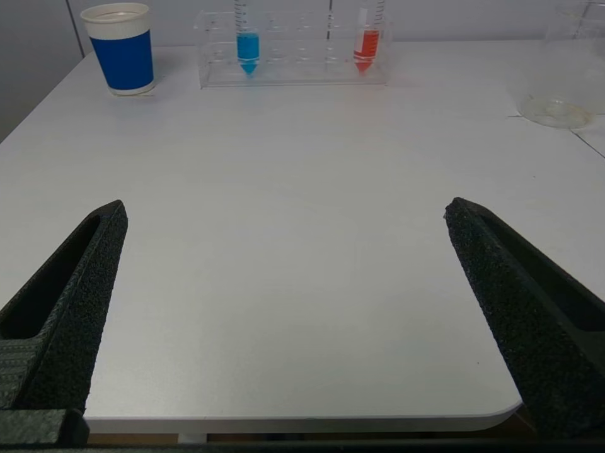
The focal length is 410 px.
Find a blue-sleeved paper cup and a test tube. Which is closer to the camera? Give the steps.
Blue-sleeved paper cup: pixel (116, 21), depth ~ 44.2 cm
Test tube: pixel (247, 39), depth ~ 50.6 cm
Depths: 44.2 < 50.6
Closer: blue-sleeved paper cup
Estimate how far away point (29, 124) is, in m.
0.456
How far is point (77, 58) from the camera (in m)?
0.734
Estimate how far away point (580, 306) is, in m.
0.078
